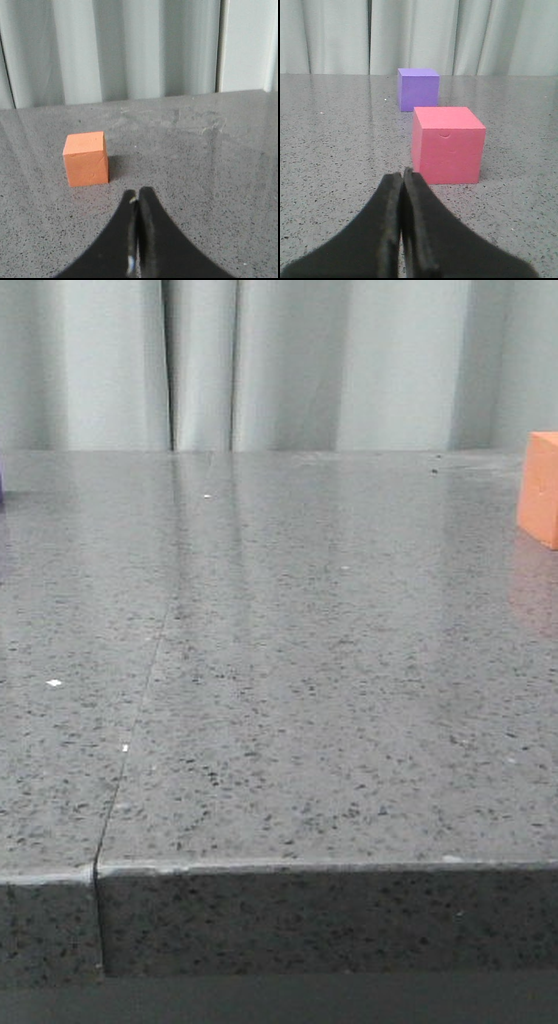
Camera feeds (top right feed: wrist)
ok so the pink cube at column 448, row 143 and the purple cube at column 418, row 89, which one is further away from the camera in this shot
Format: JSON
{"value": "purple cube"}
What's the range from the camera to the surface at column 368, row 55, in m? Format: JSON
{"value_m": 0.678}
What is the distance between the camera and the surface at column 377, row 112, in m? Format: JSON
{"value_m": 0.456}
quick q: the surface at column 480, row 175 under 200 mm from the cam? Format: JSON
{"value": false}
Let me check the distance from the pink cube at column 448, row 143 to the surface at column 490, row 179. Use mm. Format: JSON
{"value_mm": 66}
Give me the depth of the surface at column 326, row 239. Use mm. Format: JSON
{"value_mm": 209}
